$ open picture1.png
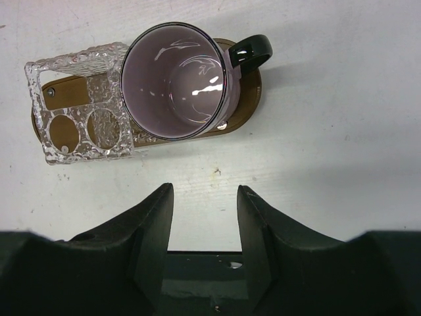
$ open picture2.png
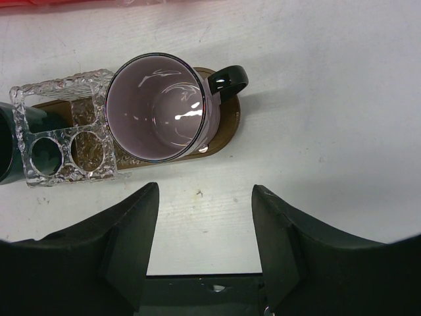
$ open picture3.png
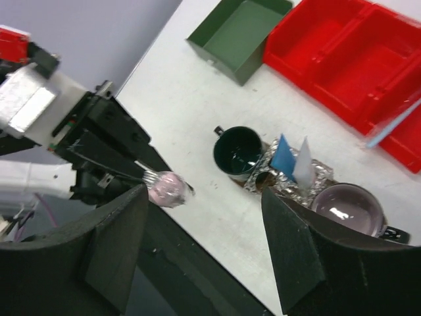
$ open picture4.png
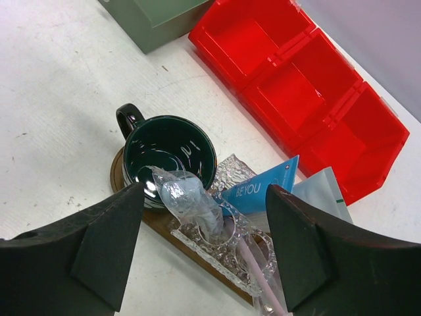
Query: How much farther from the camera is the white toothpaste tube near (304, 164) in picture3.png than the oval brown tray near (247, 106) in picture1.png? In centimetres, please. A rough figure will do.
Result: 6cm.
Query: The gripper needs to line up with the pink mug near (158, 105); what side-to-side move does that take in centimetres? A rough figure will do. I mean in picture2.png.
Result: Left 5cm.
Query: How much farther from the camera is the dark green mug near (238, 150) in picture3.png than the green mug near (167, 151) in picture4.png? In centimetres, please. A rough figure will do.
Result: 21cm.
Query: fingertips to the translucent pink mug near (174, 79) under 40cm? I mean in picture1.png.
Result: Yes.
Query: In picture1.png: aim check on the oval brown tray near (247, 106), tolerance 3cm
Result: No.
